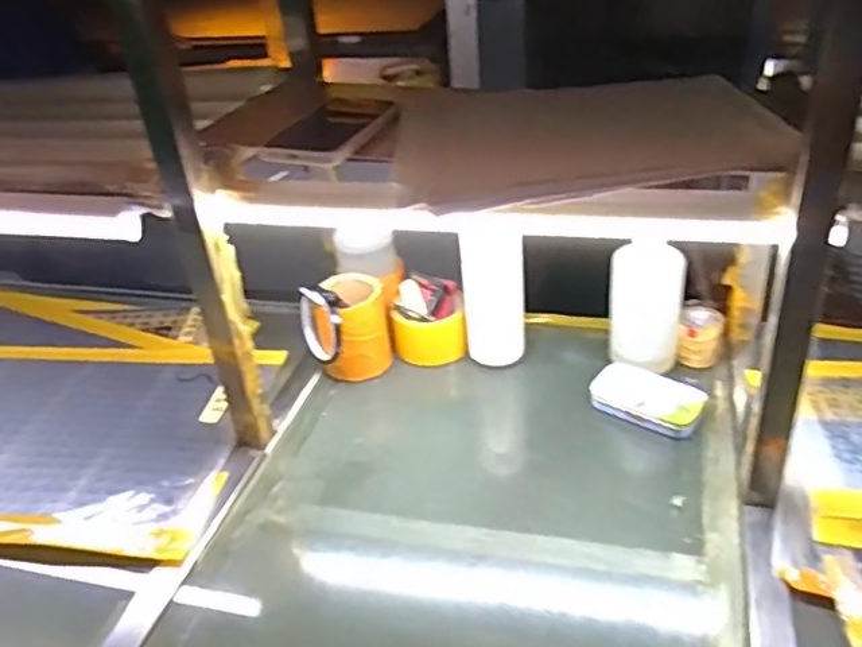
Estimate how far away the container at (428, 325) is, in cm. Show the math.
Edges: (427, 276), (427, 367)
Actual size ≈ 11.3 cm
Size in the image = 367 − 276 = 91 px
Focal length ≈ 760 px
Depth = focal length × actual size / size in the image = 760 × 11.3 / 91 = 94.4 cm
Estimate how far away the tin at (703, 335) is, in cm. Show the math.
Edges: (699, 301), (699, 369)
Actual size ≈ 7.7 cm
Size in the image = 369 − 301 = 68 px
Depth = focal length × actual size / size in the image = 760 × 7.7 / 68 = 86.1 cm
